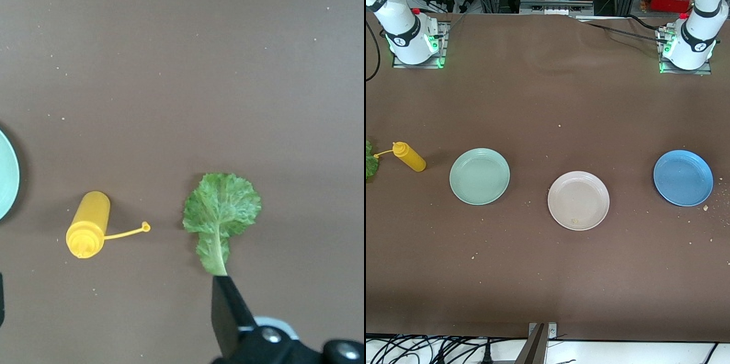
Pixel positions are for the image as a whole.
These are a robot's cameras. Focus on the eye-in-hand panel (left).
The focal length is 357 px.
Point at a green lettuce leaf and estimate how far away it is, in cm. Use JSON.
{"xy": [222, 208], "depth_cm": 55.8}
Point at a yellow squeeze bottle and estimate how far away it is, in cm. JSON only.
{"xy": [89, 224], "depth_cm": 43.5}
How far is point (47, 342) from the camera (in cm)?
62.8
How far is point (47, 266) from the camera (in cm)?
60.1
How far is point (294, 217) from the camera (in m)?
0.570
